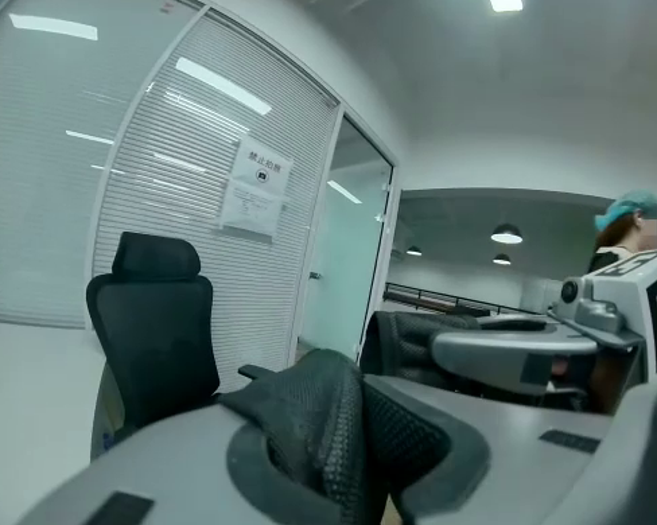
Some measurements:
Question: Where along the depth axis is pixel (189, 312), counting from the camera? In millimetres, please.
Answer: 759 mm.

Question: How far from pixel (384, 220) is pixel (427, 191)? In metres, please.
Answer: 0.528 m.

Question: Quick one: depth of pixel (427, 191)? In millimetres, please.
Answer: 1837 mm.

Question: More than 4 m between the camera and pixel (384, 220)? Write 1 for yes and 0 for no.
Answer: 0

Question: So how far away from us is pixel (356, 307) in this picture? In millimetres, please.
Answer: 1854 mm.

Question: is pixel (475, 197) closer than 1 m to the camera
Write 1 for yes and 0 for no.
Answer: 0

